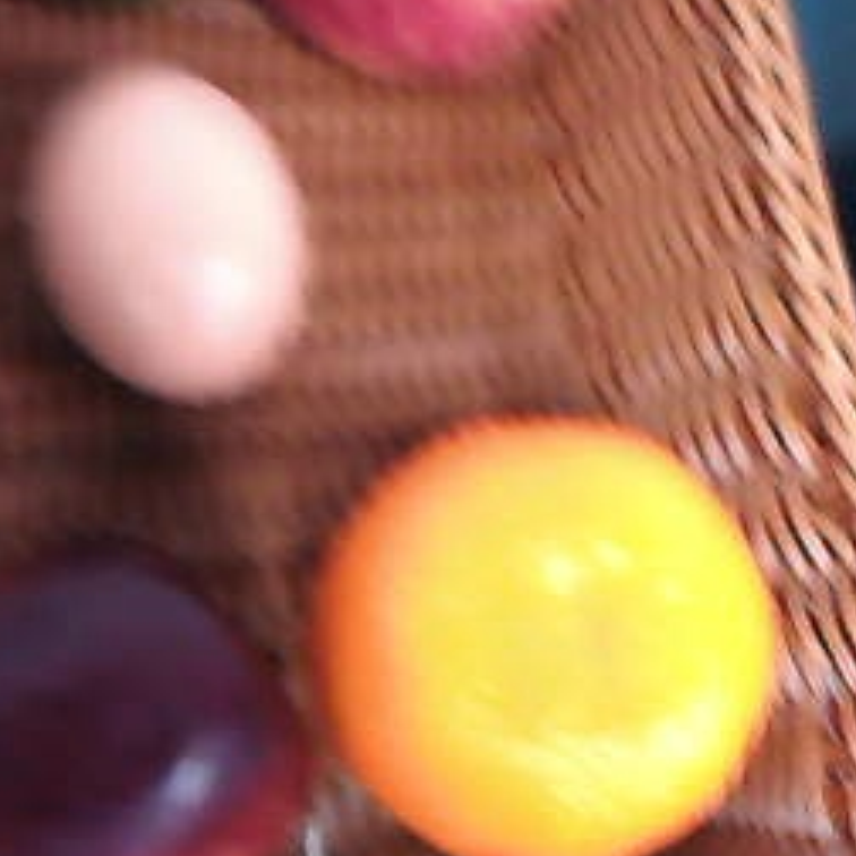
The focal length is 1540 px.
### How far does the camera sit from the dark red fruit? Round it. Reply in plain English.
Looks like 21 cm.

### Check whether the egg measures more than 7 cm from side to side. Yes or no?
No

### distance from the dark red fruit located at [73, 776] to the egg located at [171, 236]? Round it. Reply in plain English.
That's roughly 10 cm.

### Range to the egg? Round it. Reply in plain English.
26 cm or so.

